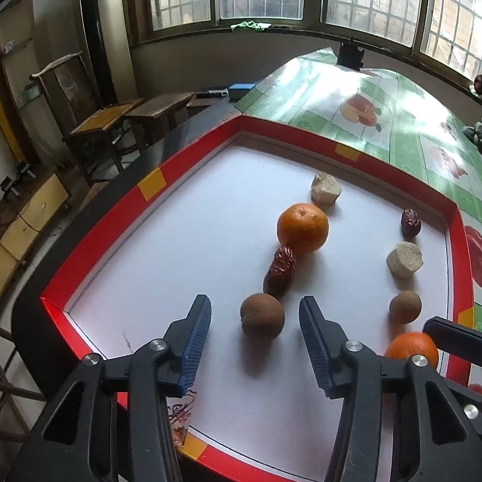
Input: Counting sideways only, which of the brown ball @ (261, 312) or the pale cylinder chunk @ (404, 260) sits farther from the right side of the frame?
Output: the brown ball
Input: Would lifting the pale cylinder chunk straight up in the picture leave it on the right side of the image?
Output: yes
